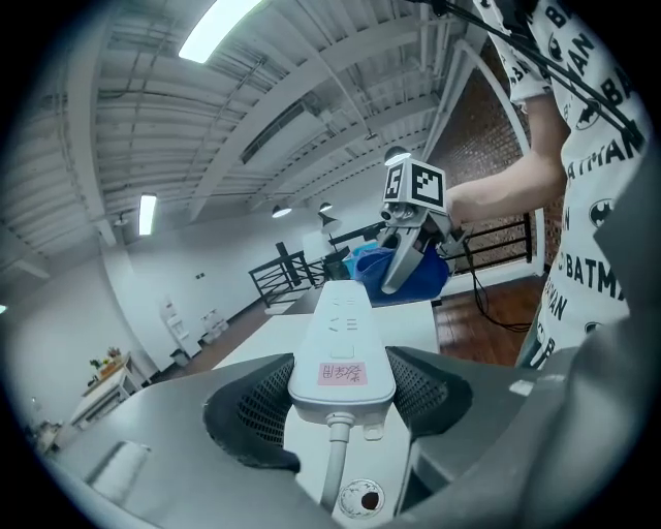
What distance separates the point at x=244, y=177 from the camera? Roughly 2918 millimeters.
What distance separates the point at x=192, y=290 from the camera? Roughly 2764 millimeters.
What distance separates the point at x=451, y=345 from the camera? Roughly 941 millimeters.
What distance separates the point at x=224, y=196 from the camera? Roughly 3278 millimeters.
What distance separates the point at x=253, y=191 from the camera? Roughly 3860 millimeters.
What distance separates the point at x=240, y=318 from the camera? Roughly 3424 millimeters.
